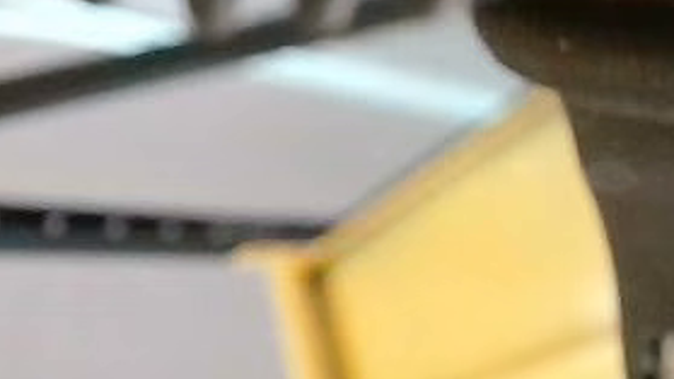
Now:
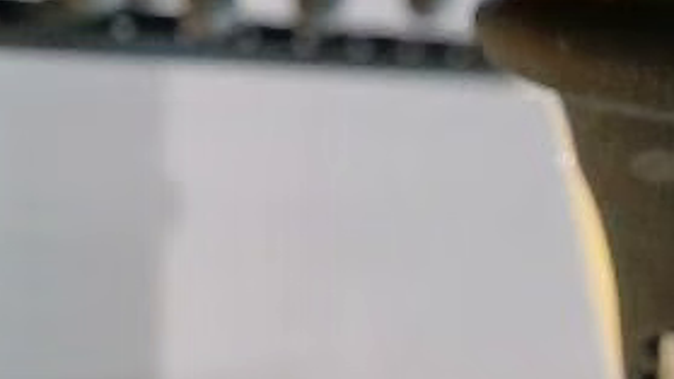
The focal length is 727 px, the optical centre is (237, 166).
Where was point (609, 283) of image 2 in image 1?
on the gripper
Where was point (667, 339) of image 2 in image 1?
on the gripper
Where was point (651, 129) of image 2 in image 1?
on the gripper
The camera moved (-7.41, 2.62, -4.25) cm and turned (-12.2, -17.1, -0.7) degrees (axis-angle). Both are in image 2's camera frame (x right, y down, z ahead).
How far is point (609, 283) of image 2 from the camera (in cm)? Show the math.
Same point in image 1: it moves with the camera, so can't triangulate
Estimated depth ≈ 8.4 cm
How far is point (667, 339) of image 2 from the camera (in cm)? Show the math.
Same point in image 1: it moves with the camera, so can't triangulate
Estimated depth ≈ 8.0 cm
